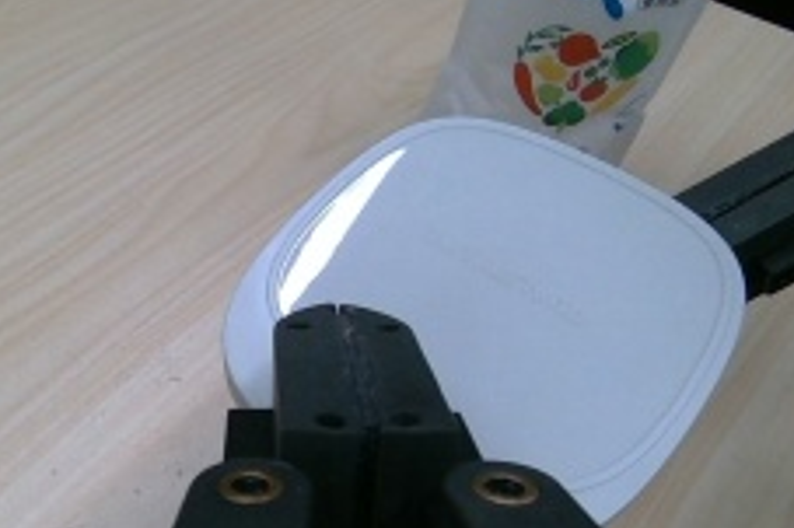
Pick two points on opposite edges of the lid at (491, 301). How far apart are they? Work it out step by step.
Actual size ≈ 7.5 cm
Edge pixels: (281, 232), (719, 377)
Size in the image = √((719 − 281)² + (377 − 232)²) = 461 px
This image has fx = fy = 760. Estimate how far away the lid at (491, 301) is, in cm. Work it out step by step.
Distance = focal length × actual size / size in the image = 760 × 7.5 / 461 = 12.4 cm
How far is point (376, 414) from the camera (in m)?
0.088
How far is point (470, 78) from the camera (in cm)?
30.0
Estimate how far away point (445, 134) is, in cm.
15.5
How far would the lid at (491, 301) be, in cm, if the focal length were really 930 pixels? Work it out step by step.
Distance = focal length × actual size / size in the image = 930 × 7.5 / 461 = 15.1 cm
